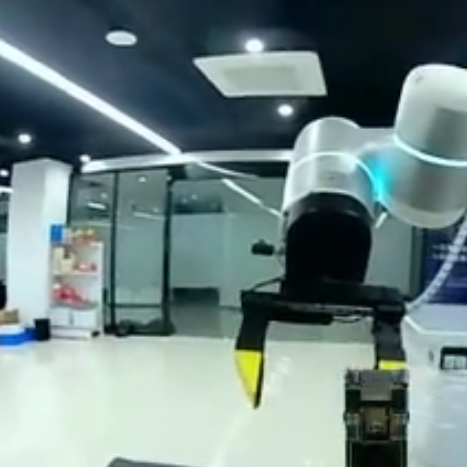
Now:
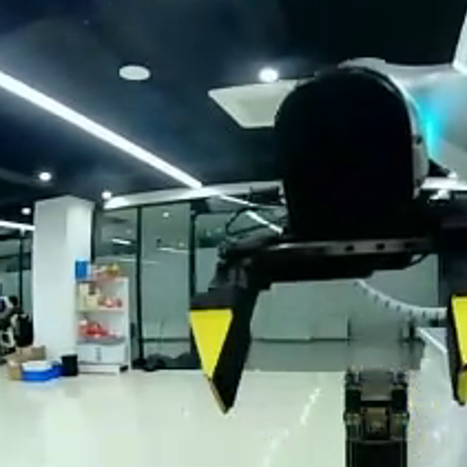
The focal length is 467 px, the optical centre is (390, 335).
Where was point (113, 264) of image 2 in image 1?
[89, 228]
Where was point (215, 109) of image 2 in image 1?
[199, 77]
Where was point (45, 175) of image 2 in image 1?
[25, 137]
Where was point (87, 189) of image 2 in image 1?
[66, 152]
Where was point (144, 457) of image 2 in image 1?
[116, 422]
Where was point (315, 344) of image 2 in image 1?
hidden
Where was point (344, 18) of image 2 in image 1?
out of view
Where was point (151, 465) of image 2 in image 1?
[122, 431]
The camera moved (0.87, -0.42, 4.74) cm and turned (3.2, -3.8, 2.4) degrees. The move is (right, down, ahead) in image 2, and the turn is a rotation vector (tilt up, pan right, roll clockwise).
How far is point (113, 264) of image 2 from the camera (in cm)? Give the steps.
Same point in image 1: (89, 228)
Lens distortion: too large to triangulate
Estimated depth ≈ 535.1 cm
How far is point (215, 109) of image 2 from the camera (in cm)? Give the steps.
Same point in image 1: (199, 77)
Lens distortion: too large to triangulate
Estimated depth ≈ 352.7 cm
